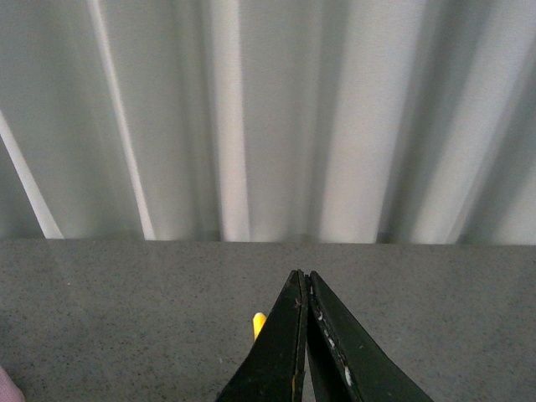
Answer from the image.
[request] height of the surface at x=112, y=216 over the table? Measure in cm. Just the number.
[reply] 2.7
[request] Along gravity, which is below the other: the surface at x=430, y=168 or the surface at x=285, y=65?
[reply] surface at x=430, y=168
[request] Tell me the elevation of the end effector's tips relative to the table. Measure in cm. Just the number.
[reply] 26.5
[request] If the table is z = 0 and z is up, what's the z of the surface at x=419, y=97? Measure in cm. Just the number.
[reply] 22.9
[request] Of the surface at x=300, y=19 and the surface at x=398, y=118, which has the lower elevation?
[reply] surface at x=398, y=118
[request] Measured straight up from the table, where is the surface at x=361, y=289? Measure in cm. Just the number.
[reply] 0.0
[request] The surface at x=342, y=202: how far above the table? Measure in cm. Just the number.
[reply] 7.6
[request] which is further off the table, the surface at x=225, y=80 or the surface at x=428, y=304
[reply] surface at x=225, y=80
